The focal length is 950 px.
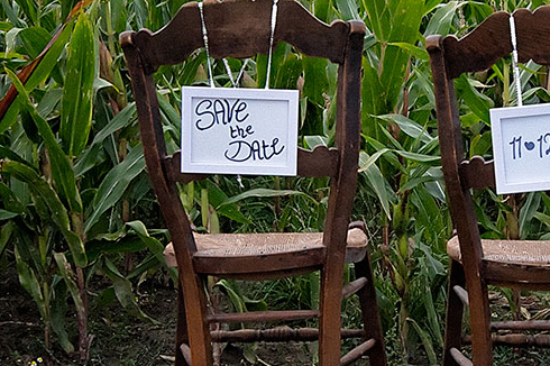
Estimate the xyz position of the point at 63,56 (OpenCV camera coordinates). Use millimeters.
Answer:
(-710, -432, 3327)

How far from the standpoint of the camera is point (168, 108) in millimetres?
3208

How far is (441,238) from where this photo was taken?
10.3ft

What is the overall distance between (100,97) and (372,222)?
43.1 inches

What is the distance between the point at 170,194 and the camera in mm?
2284

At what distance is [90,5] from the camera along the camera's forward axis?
10.1 feet

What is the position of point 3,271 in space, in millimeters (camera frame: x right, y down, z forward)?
(-1050, 336, 3978)

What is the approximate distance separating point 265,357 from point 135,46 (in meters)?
1.48

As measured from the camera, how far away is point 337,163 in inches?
88.5

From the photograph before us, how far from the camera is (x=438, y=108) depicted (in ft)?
7.12

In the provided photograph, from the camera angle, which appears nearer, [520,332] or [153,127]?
[153,127]

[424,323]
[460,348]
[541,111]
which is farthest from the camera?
[424,323]

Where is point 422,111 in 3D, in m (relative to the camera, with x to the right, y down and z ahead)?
(0.50, -0.24, 3.23)

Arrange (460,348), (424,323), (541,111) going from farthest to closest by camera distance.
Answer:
(424,323), (460,348), (541,111)

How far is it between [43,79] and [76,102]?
0.17 meters

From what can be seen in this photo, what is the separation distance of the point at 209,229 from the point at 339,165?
0.99 meters

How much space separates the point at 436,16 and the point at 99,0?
3.71ft

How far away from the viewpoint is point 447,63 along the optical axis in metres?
2.17

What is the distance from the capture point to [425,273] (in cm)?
312

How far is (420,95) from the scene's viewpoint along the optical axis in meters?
3.26

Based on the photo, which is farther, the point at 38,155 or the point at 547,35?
the point at 38,155

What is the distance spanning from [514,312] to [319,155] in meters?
1.40

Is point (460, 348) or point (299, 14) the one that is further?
point (460, 348)
